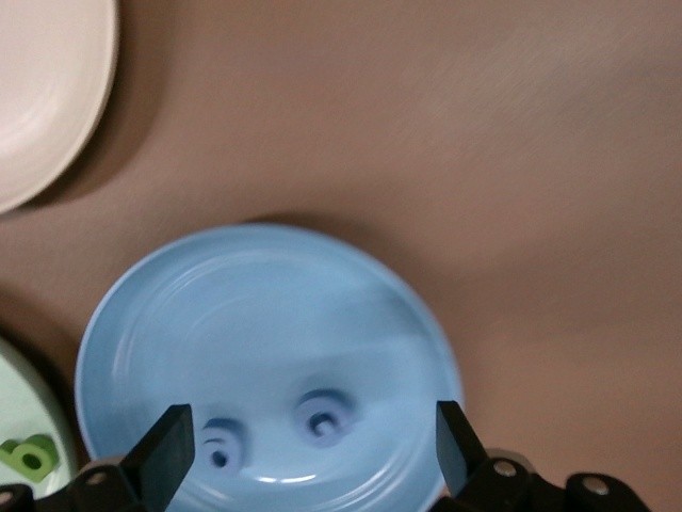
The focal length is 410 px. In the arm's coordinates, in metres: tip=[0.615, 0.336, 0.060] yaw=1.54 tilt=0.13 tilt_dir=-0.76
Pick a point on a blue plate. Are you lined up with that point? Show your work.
Blue plate: at (311, 365)
Going straight down, the gripper lands at: (330, 349)
Error right in the picture ~ -0.010 m
Error up in the picture ~ -0.010 m
Picture right, in the arm's axes = (cos(yaw), sin(yaw)) = (cos(1.54), sin(1.54)) = (0.031, 1.000)
Picture up, in the arm's axes = (-sin(yaw), cos(yaw)) = (-1.000, 0.031)
Move = error right * picture right + error up * picture up = -0.010 * (0.031, 1.000) + (-0.010) * (-1.000, 0.031) = (0.010, -0.010) m
New position = tip + move = (0.615, 0.336) + (0.010, -0.010) = (0.625, 0.326) m
Distance to move = sqrt(0.010**2 + (-0.010)**2) = 0.014 m
Lined up (within 0.02 m)? 0.014 < 0.02, so yes
